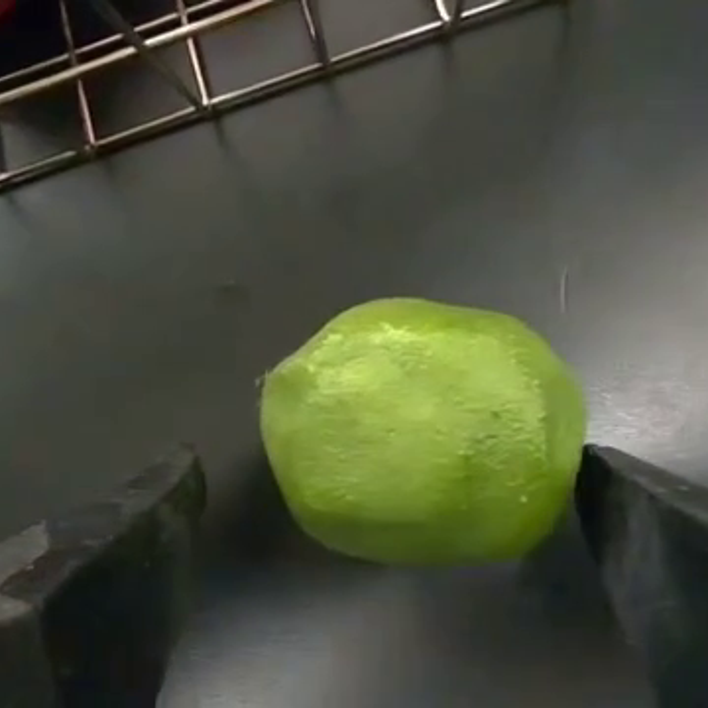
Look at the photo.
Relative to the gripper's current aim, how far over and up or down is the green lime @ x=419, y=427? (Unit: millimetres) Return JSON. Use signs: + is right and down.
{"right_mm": 2, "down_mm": -14}

